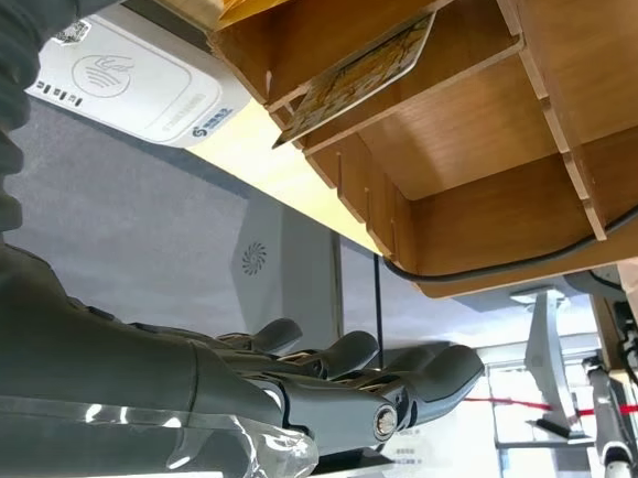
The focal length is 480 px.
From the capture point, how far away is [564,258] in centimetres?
22.0

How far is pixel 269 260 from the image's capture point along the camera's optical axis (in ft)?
4.238

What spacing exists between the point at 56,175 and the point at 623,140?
2.180 metres

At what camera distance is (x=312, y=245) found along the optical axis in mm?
1385

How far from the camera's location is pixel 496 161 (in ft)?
0.823

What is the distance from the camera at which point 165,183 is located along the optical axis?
2.058m

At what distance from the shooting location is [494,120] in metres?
0.233

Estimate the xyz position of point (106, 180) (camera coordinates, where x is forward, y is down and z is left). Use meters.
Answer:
(2.031, -0.248, 0.894)

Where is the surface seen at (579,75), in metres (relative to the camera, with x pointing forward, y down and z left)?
(0.208, -0.073, -0.116)

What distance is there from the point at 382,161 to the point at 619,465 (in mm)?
1783

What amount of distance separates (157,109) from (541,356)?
383.6 centimetres

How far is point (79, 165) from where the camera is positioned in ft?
6.332

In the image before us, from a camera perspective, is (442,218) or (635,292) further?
(635,292)

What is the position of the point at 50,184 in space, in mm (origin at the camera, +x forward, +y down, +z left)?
(2074, -233, 1153)

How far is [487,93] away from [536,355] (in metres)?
3.834

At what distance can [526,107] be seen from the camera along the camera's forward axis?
224 millimetres

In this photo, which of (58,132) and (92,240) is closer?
(58,132)

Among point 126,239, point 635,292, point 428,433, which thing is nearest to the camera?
point 635,292

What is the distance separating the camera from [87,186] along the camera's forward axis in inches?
82.15

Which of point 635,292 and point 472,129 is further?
point 635,292

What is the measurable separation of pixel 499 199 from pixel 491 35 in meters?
0.107

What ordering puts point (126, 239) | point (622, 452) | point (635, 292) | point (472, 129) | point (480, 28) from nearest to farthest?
point (480, 28)
point (472, 129)
point (635, 292)
point (622, 452)
point (126, 239)

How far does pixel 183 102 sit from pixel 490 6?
0.178 meters
